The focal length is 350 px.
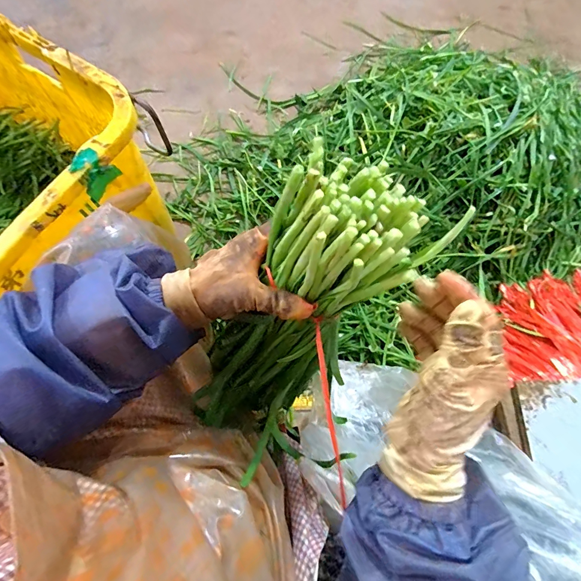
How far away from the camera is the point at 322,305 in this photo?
0.935ft

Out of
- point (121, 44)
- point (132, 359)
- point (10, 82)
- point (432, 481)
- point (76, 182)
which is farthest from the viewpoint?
point (121, 44)

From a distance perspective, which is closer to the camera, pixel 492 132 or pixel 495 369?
pixel 495 369

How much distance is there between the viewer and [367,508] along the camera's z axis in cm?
24.9

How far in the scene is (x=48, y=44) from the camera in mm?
496

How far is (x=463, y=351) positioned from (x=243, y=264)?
179 mm

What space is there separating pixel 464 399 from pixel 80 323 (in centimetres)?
28.2

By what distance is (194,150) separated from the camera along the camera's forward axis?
86.1 centimetres

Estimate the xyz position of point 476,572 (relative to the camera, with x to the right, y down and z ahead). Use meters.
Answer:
(0.105, 0.159, 0.199)

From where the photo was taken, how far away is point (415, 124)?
2.428 ft

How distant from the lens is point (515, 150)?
2.162ft

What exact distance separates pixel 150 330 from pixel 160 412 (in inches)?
5.97

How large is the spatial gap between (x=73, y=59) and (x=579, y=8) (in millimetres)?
1435

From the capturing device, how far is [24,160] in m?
0.677

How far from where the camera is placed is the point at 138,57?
938mm

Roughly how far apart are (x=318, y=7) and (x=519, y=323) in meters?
1.082

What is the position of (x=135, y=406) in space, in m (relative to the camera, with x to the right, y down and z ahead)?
(-0.163, 0.122, 0.371)

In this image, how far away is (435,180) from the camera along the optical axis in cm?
69.8

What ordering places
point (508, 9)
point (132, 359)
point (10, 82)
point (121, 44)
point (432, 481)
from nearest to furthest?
point (432, 481)
point (132, 359)
point (10, 82)
point (121, 44)
point (508, 9)

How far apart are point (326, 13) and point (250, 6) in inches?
9.03

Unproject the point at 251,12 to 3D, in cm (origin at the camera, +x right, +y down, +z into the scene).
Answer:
(-11.2, -79.2, 100.7)

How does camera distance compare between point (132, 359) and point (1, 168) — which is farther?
point (1, 168)

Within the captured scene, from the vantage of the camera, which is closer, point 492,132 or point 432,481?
point 432,481
